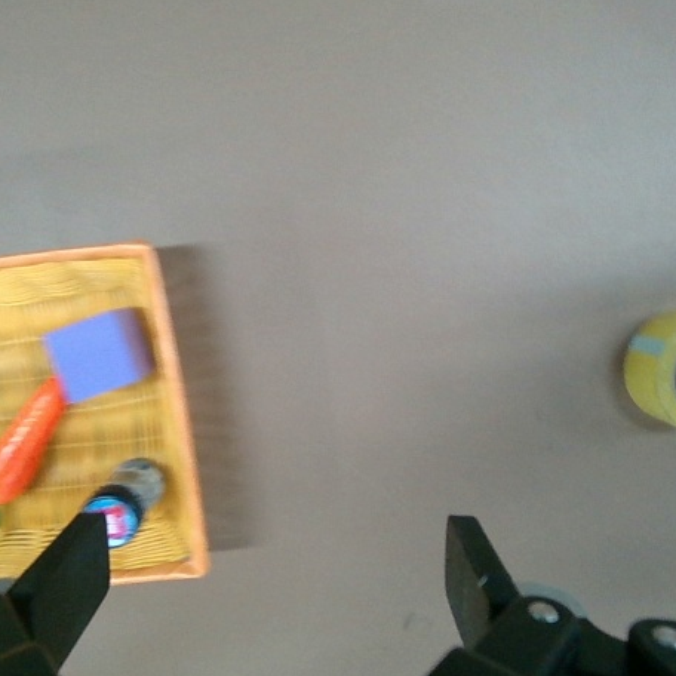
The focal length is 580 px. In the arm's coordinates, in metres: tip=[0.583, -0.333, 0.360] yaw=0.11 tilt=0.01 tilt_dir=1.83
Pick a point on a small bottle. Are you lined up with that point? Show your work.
Small bottle: pixel (131, 497)
Spot straight below the gripper: (303, 371)
Offset right in the image ~ -0.138 m
Offset up in the image ~ -0.089 m
Image right, in the arm's axes = (cos(yaw), sin(yaw)) = (cos(0.11), sin(0.11)) = (0.994, 0.110)
Image up, in the arm's axes = (-sin(yaw), cos(yaw)) = (-0.110, 0.994)
Move = offset right * image right + offset up * image up = -0.138 * (0.994, 0.110) + (-0.089) * (-0.110, 0.994) = (-0.127, -0.104) m
Goal = tip + move = (0.583, -0.333) + (-0.127, -0.104) = (0.456, -0.437) m
Distance to move = sqrt((-0.127)**2 + (-0.104)**2) = 0.164 m
Lined up (within 0.02 m)? 0.164 >= 0.02, so no
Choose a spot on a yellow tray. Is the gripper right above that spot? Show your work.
Yellow tray: pixel (153, 415)
Spot straight below the gripper: (303, 371)
Offset right in the image ~ -0.137 m
Offset up in the image ~ -0.038 m
Image right, in the arm's axes = (cos(yaw), sin(yaw)) = (cos(0.11), sin(0.11)) = (0.994, 0.110)
Image up, in the arm's axes = (-sin(yaw), cos(yaw)) = (-0.110, 0.994)
Move = offset right * image right + offset up * image up = -0.137 * (0.994, 0.110) + (-0.038) * (-0.110, 0.994) = (-0.132, -0.053) m
Goal = tip + move = (0.583, -0.333) + (-0.132, -0.053) = (0.451, -0.386) m
Distance to move = sqrt((-0.132)**2 + (-0.053)**2) = 0.142 m
Lined up (within 0.02 m)? 0.142 >= 0.02, so no
